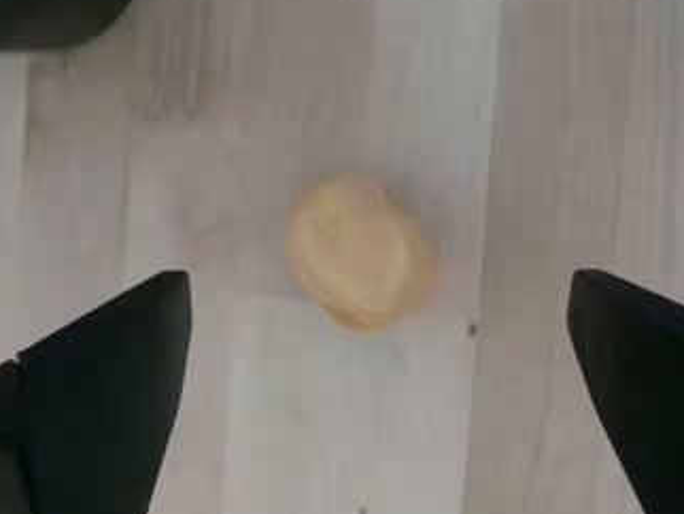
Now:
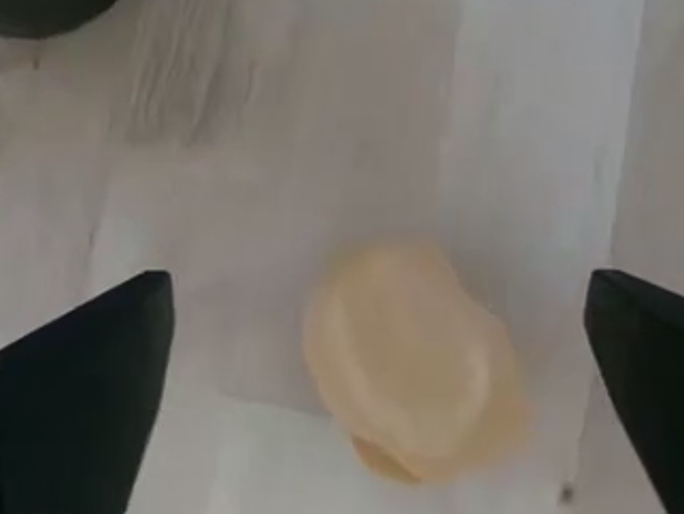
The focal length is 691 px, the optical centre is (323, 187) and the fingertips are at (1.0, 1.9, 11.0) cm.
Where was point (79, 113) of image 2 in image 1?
[103, 103]
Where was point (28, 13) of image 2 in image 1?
[61, 38]
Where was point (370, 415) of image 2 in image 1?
[334, 291]
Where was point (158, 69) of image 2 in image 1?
[158, 62]
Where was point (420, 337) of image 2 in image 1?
[361, 236]
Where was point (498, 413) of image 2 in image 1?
[419, 279]
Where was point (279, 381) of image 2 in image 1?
[272, 277]
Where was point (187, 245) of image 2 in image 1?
[198, 195]
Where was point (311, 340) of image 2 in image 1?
[290, 247]
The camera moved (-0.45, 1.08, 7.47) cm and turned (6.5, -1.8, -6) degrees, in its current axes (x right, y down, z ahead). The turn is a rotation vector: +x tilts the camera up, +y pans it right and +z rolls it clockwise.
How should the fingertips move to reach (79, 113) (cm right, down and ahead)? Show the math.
In image 1: (103, 103)
Lens distortion: small
With the camera's turn undone = (103, 103) rotated by (-6.5, 1.8, 6) degrees = (134, 161)
Shift in x = 134 - 79 = 55 px
Pixels from centre = 134 - 323 = -189 px
Depth = (focal length × move right - pixels from centre × move ahead) / shift = (691 × (-0.45) - (-189) × 7.47) / 55 = (-310.95 - (-1411.83)) / 55 = 1100.88 / 55 = 20.0 cm
Right of the camera = (x - centre x) × depth / focal length = (79 - 323) × 20.0 / 691 = -7.1 cm
Down from the camera = (y - centre y) × depth / focal length = (113 - 187) × 20.0 / 691 = -2.1 cm
Offset = (right, down, depth) - fingertips = (-7.1, -2.1, 20.0) - (1.0, 1.9, 11.0) = (-8.1, -4.0, 9.0) cm
Is that point where the fingertips would close? no
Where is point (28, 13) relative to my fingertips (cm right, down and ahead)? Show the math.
In image 1: (61, 38)
Lens distortion: small
With the camera's turn undone = (61, 38) rotated by (-6.5, 1.8, 6) degrees = (103, 95)
Shift in y = 95 - 13 = 82 px
Pixels from centre = 95 - 187 = -92 px
Depth = (focal length × move down - pixels from centre × move ahead) / shift = (691 × 1.08 - (-92) × 7.47) / 82 = (746.28 - (-687.24)) / 82 = 1433.52 / 82 = 17.5 cm
Right of the camera = (x - centre x) × depth / focal length = (28 - 323) × 17.5 / 691 = -7.5 cm
Down from the camera = (y - centre y) × depth / focal length = (13 - 187) × 17.5 / 691 = -4.4 cm
Offset = (right, down, depth) - fingertips = (-7.5, -4.4, 17.5) - (1.0, 1.9, 11.0) = (-8.5, -6.3, 6.5) cm
Is that point where the fingertips would close? no
